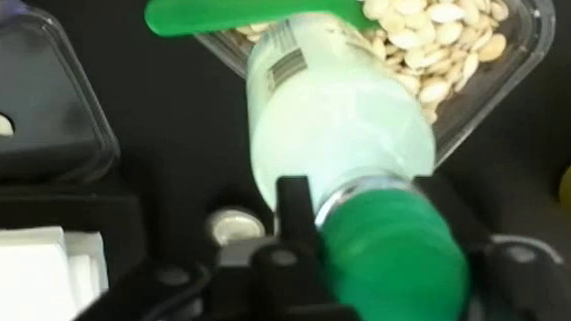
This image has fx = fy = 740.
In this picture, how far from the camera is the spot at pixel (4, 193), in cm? 46.8 cm.
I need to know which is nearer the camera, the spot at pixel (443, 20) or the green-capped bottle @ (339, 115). The green-capped bottle @ (339, 115).
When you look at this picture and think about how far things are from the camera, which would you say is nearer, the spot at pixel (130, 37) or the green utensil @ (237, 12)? The green utensil @ (237, 12).
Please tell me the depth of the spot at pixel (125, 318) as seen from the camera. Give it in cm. 10.7 cm.
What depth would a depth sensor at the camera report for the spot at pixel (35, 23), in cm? 46.0 cm.
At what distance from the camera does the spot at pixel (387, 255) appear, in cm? 13.8 cm.
